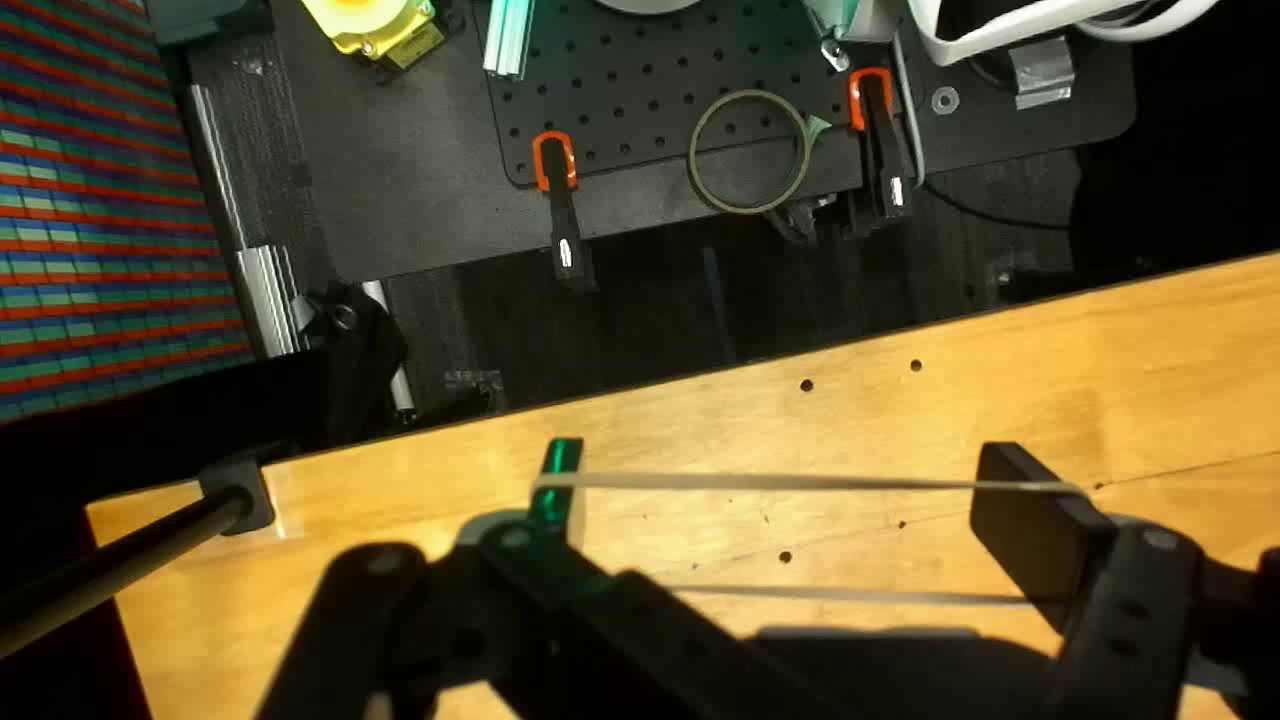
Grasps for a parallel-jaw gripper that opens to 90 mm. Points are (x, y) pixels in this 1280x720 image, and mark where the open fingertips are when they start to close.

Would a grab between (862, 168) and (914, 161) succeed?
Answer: Yes

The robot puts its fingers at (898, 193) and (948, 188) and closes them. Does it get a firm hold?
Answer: No

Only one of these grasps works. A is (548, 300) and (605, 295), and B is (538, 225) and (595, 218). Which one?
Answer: B

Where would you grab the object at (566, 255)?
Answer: [[541, 217], [588, 209]]

